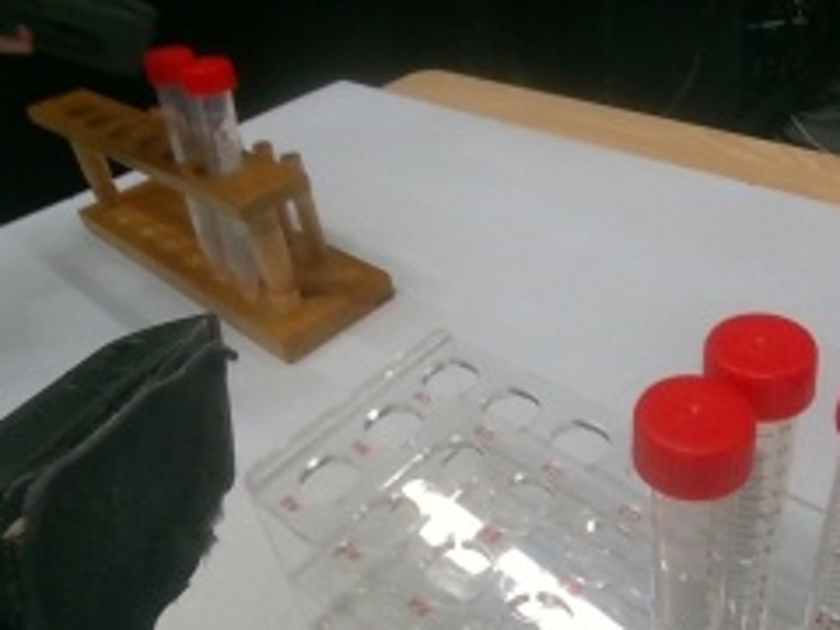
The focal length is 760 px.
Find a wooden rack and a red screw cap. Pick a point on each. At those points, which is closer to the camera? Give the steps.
Wooden rack: pixel (320, 288), depth ~ 38.3 cm
Red screw cap: pixel (757, 344), depth ~ 14.2 cm
Comparison: 14.2 < 38.3
Closer: red screw cap
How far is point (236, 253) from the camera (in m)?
0.37
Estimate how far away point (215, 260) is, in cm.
38.9
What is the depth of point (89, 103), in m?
0.45
